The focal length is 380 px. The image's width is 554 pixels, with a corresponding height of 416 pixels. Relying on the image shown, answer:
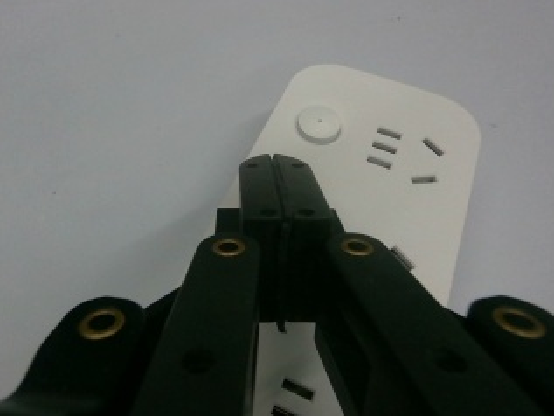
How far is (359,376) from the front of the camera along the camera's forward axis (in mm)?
66

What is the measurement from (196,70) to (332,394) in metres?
0.159

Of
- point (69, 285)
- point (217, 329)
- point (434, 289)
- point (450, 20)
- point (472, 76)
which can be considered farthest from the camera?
point (450, 20)

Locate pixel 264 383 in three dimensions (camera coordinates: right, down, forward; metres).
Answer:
(-0.003, 0.040, 0.087)

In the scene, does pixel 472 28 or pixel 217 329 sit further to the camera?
pixel 472 28

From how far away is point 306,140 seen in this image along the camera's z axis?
5.13 inches

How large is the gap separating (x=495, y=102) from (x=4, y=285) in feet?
0.731

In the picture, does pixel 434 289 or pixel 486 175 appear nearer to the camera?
pixel 434 289

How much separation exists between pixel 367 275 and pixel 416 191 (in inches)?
2.42

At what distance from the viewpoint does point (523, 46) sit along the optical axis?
8.18 inches

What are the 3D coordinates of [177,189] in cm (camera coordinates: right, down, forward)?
(-4.0, -0.7, 15.1)

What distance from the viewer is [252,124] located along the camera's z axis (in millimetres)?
170

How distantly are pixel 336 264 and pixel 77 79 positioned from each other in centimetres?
16.8

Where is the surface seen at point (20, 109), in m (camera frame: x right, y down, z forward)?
(-0.120, -0.046, 0.167)

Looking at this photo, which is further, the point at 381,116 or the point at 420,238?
the point at 381,116

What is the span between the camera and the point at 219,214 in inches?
3.72

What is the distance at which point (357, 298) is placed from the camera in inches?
2.57

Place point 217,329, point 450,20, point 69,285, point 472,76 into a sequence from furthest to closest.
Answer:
point 450,20, point 472,76, point 69,285, point 217,329

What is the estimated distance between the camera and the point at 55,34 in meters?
0.195

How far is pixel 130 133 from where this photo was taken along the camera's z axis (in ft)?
0.536

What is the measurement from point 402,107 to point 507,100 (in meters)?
0.081

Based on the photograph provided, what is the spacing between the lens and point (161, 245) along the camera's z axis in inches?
5.46

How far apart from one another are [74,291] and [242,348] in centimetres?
10.1
